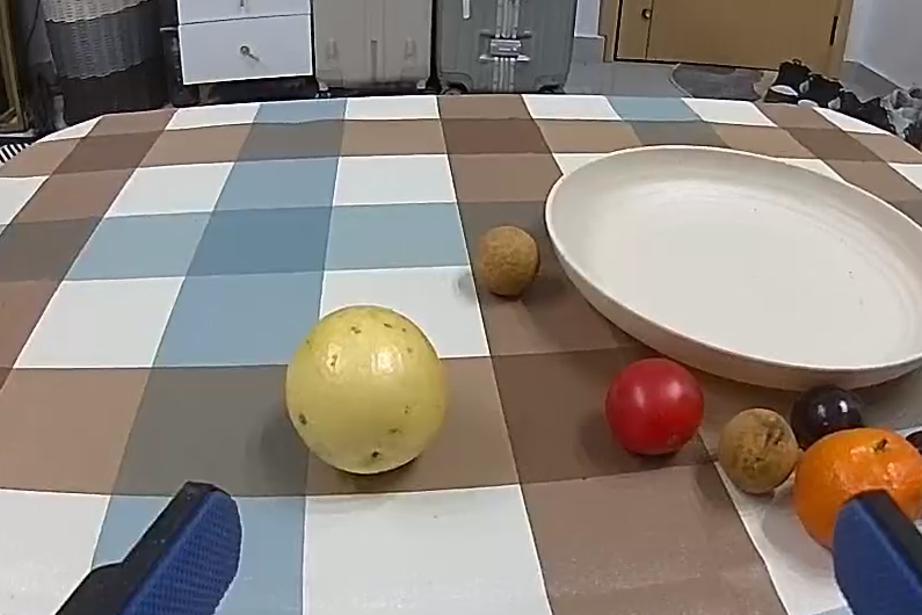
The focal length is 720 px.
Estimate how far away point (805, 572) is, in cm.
19.2
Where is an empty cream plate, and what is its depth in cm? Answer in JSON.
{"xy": [754, 265], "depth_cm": 33.9}
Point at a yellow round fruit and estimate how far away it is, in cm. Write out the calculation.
Location: (368, 389)
Endpoints: (307, 332), (424, 449)
Size in the image = √((424 - 307)² + (449 - 332)²) = 165 px
True size ≈ 4.8 cm
Distance = focal length · true size / size in the image = 720 · 4.8 / 165 = 20.9 cm
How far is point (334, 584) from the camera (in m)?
0.18
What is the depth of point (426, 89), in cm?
177.9
